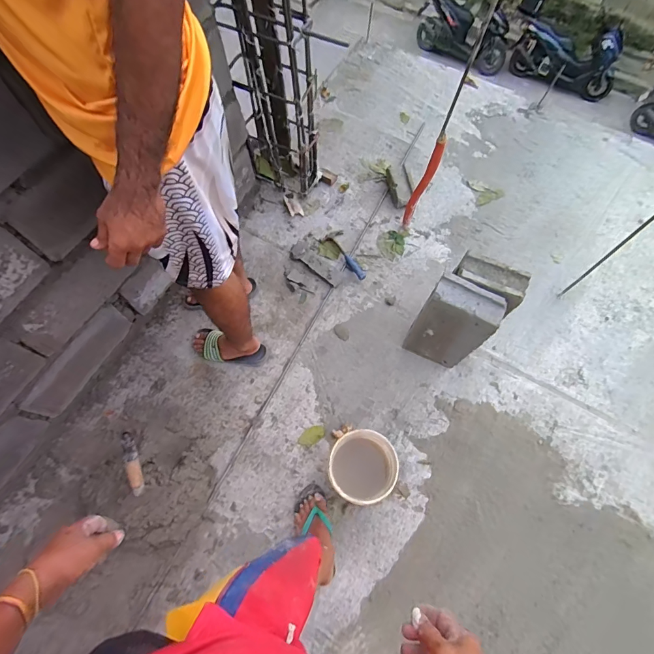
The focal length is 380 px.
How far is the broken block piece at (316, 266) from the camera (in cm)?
152.5
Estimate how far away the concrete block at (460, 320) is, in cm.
122.3
